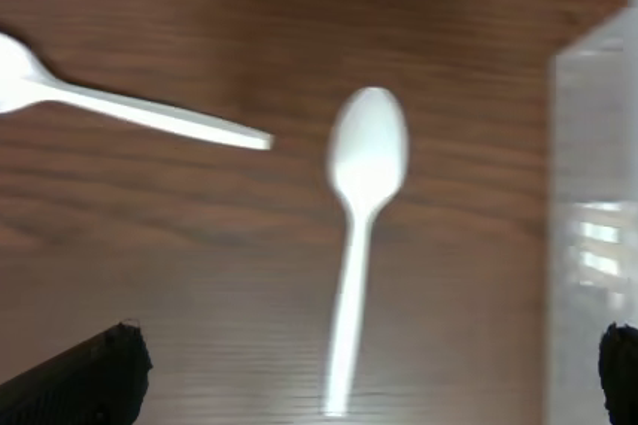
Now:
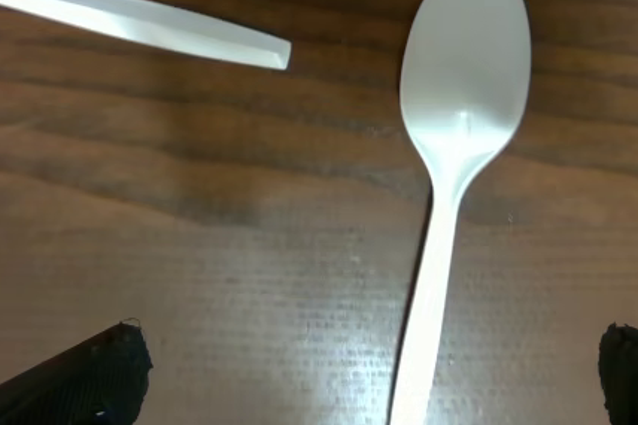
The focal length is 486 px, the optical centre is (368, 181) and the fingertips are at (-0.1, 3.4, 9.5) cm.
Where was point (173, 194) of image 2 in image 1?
[193, 225]
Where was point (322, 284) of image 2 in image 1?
[283, 282]
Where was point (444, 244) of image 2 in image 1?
[360, 256]
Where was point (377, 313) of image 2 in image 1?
[318, 303]
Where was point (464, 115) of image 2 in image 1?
[368, 176]
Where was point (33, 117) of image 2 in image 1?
[111, 177]
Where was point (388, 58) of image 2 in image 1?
[323, 144]
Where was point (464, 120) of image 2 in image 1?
[369, 178]
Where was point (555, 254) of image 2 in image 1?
[428, 261]
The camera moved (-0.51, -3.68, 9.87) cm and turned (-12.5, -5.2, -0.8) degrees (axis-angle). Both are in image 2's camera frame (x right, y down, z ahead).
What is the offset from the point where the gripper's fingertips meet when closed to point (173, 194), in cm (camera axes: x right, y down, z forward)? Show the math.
Match in image 1: (193, 225)
Lens distortion: small
With the camera's turn undone = (193, 225) rotated by (12.5, 5.2, 0.8) degrees = (241, 117)
Parallax in y = 117 - 194 = -77 px
Pixels from centre = 117 - 181 = -64 px
Depth = (focal length · move down - pixels from centre · move ahead) / parallax = (486 · (-3.68) - (-64) · 9.87) / (-77) = (-1788.48 - (-631.68)) / (-77) = -1156.8 / (-77) = 15.0 cm
Right of the camera = (x - centre x) · depth / focal length = (173 - 368) · 15.0 / 486 = -6.0 cm
Down from the camera = (y - centre y) · depth / focal length = (194 - 181) · 15.0 / 486 = 0.4 cm
Offset = (right, down, depth) - fingertips = (-6.0, 0.4, 15.0) - (-0.1, 3.4, 9.5) = (-5.9, -3.0, 5.5) cm
If I closed now, would that point be between the fingertips? no
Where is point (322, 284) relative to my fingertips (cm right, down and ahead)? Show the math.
Match in image 1: (283, 282)
Lens distortion: small
With the camera's turn undone = (283, 282) rotated by (12.5, 5.2, 0.8) degrees = (329, 173)
Parallax in y = 173 - 284 = -111 px
Pixels from centre = 173 - 181 = -8 px
Depth = (focal length · move down - pixels from centre · move ahead) / parallax = (486 · (-3.68) - (-8) · 9.87) / (-111) = (-1788.48 - (-78.96)) / (-111) = -1709.52 / (-111) = 15.4 cm
Right of the camera = (x - centre x) · depth / focal length = (322 - 368) · 15.4 / 486 = -1.5 cm
Down from the camera = (y - centre y) · depth / focal length = (284 - 181) · 15.4 / 486 = 3.3 cm
Offset = (right, down, depth) - fingertips = (-1.5, 3.3, 15.4) - (-0.1, 3.4, 9.5) = (-1.4, -0.1, 5.9) cm
If I closed now, would that point be between the fingertips? no
